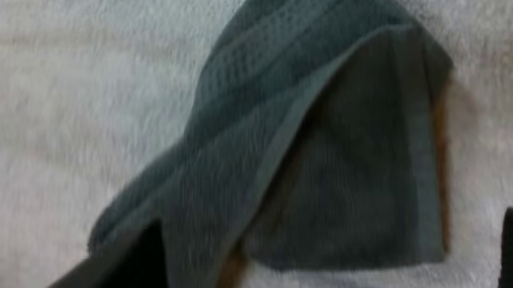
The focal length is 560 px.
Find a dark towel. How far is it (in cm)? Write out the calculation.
Pixel: (300, 167)
Edges: (197, 86), (442, 248)
Size in the image = sqrt((442 - 197)^2 + (248 - 86)^2) = 294 px
Real size: about 17.1 cm
Distance = focal length * real size / size in the image = 560 * 17.1 / 294 = 32.6 cm
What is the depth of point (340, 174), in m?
0.314
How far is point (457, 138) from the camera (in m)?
0.307
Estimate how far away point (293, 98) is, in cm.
32.2
